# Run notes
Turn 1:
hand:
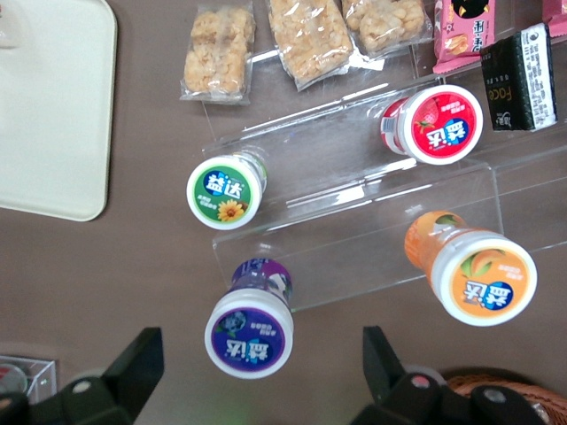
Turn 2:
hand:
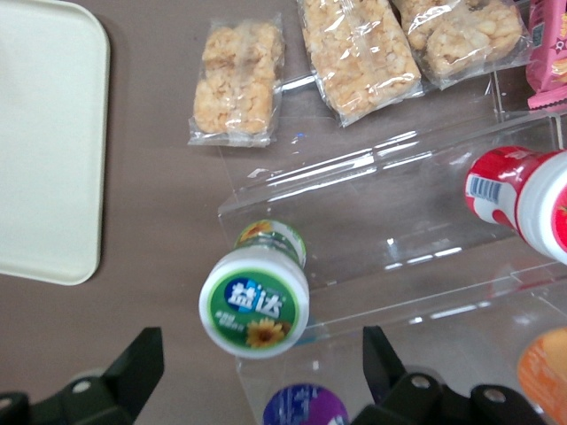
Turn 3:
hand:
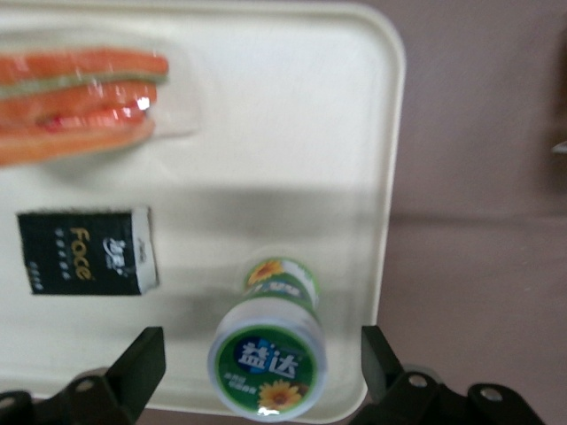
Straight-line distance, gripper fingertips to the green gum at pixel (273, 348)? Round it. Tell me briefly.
I'd put it at 1cm.

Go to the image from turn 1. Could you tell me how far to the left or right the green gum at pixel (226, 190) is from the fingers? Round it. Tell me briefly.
Estimate: 4cm left.

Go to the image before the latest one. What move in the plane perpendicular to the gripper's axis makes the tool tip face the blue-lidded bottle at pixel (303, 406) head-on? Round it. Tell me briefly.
Correction is 2cm right and 5cm down.

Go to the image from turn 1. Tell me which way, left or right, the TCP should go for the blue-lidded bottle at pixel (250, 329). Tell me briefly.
Easy: left.

